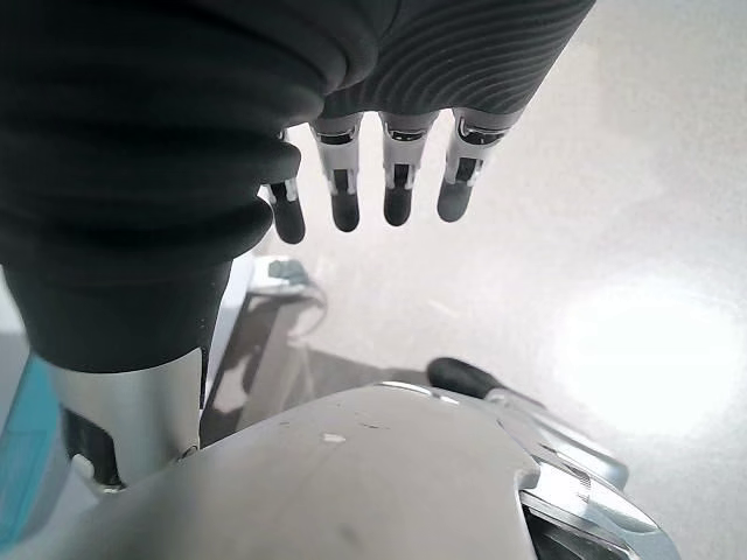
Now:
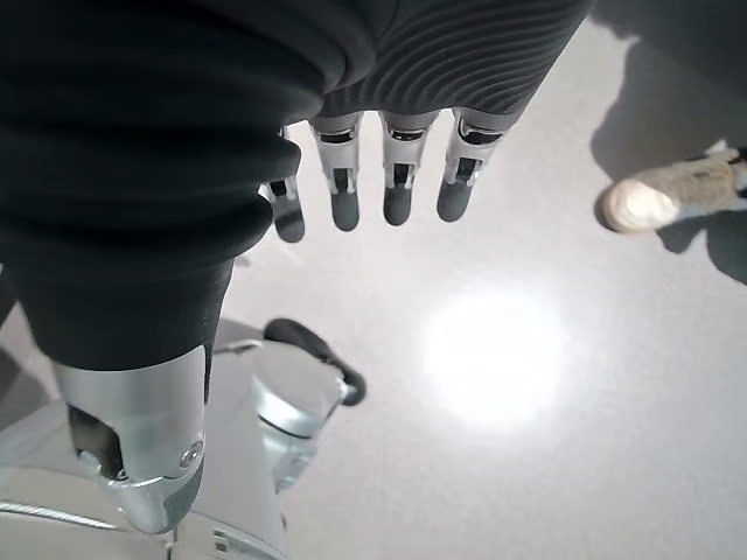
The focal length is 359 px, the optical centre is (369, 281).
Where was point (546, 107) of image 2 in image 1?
[701, 67]
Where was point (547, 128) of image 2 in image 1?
[709, 89]
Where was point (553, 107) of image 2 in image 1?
[710, 64]
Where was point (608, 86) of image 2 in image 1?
out of view
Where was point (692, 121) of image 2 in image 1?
out of view
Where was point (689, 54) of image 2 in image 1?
out of view
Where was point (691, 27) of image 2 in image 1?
out of view
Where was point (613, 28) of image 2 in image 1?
out of view
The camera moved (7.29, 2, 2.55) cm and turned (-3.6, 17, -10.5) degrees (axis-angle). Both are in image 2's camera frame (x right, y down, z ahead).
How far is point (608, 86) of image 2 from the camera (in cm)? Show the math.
In image 1: out of view, so can't triangulate
Depth ≈ 62.9 cm
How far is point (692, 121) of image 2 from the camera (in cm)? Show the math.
In image 1: out of view, so can't triangulate
Depth ≈ 62.3 cm
